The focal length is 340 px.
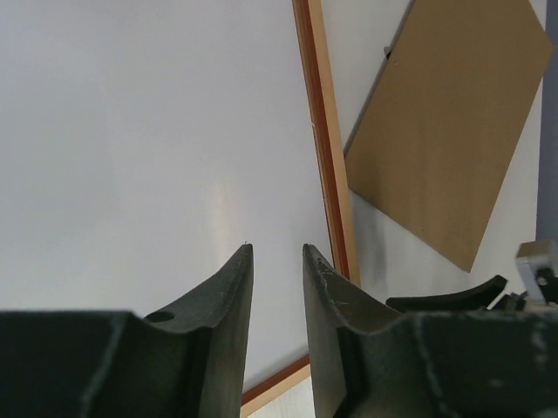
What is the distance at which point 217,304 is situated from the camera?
0.273 feet

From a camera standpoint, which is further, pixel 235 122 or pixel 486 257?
pixel 486 257

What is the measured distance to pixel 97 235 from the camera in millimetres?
237

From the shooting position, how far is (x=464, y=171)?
1.539ft

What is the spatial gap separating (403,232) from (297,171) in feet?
0.575

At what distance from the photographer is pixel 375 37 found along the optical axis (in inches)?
14.00

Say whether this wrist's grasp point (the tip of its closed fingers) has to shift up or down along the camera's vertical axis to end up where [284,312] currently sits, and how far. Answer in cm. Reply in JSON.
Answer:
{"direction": "down", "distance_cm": 8.0}

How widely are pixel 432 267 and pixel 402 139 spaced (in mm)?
183

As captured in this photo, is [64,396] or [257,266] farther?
[257,266]

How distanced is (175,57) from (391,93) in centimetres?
23.6

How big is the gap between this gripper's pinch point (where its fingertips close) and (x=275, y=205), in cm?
16.5

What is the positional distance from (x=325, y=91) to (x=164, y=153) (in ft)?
0.512

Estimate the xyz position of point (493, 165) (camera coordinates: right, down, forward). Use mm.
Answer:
(317, -70, 508)

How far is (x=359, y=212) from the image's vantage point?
1.221ft

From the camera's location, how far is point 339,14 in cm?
33.0

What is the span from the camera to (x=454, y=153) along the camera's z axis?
1.486 feet

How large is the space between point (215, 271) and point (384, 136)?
0.235 m

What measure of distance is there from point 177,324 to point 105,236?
0.658ft

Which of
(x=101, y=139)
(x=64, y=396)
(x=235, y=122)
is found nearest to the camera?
(x=64, y=396)

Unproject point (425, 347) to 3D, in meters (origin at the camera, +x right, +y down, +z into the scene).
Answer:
(0.014, 0.013, 0.033)

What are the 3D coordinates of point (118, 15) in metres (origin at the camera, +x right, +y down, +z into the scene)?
(-0.111, -0.134, 0.229)

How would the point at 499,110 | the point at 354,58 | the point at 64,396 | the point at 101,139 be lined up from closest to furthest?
the point at 64,396
the point at 101,139
the point at 354,58
the point at 499,110

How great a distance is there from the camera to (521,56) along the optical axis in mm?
516

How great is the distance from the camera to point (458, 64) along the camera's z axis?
1.425ft

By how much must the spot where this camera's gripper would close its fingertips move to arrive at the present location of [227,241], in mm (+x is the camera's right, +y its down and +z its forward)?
(-44, 8, 141)

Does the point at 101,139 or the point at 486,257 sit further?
the point at 486,257

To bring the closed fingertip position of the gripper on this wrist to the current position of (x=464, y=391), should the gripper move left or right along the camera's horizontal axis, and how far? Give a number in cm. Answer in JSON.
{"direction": "right", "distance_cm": 1.8}
